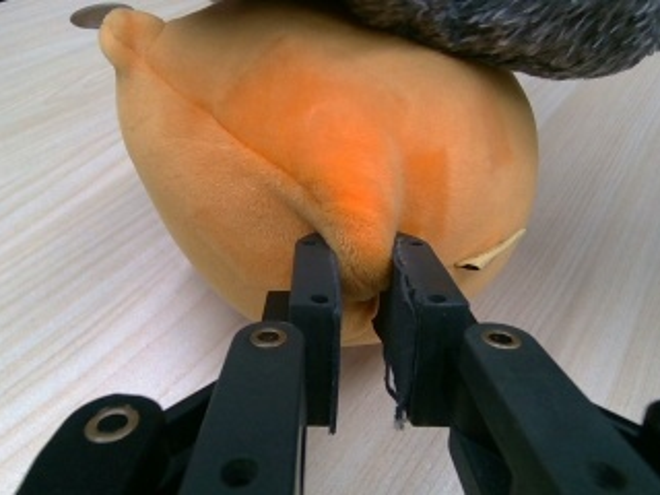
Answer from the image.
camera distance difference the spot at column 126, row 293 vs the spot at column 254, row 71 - 6.8 cm.
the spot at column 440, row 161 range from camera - 11.6 cm.
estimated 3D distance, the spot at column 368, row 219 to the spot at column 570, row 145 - 22.6 cm.
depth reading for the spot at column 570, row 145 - 26.7 cm.
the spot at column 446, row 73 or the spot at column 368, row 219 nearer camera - The spot at column 368, row 219.
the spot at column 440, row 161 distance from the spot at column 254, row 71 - 5.3 cm.
